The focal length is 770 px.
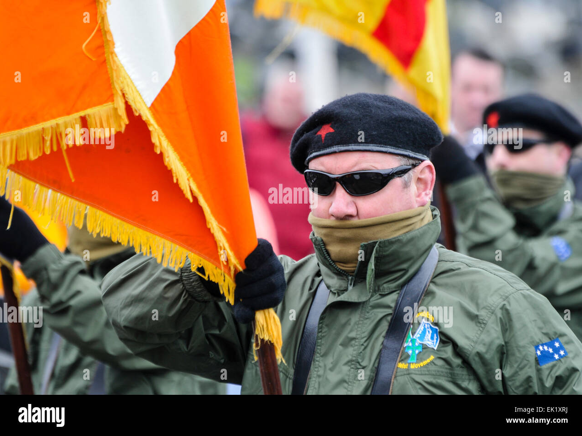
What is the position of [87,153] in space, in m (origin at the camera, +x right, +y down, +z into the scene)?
(-0.64, -0.20, 2.44)

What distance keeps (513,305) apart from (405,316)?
0.33m

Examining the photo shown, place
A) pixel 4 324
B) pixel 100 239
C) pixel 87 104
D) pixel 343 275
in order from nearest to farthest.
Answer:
1. pixel 87 104
2. pixel 343 275
3. pixel 100 239
4. pixel 4 324

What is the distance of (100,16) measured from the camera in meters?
2.23

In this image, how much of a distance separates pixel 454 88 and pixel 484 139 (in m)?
1.92

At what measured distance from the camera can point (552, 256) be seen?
420 cm

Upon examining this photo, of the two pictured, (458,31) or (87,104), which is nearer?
(87,104)

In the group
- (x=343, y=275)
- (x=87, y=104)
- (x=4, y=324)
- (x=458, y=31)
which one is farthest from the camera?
(x=458, y=31)

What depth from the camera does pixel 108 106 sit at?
7.34 feet

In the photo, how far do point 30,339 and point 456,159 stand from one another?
255cm

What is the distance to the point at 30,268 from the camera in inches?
146

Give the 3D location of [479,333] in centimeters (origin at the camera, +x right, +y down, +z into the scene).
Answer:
(58, 35, 235)

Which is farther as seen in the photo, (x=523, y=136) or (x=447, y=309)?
(x=523, y=136)

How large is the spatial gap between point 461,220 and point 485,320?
2050 mm

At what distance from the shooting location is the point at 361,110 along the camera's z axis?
102 inches

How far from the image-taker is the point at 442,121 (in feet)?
14.0

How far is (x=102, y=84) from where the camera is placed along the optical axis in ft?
7.38

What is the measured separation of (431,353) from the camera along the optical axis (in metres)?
2.37

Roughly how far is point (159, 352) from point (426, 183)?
116 cm

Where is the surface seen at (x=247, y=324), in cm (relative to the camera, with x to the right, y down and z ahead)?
(-16, 39, 282)

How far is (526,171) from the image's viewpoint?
447 centimetres

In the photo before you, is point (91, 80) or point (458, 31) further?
point (458, 31)

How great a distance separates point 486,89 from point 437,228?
412 cm
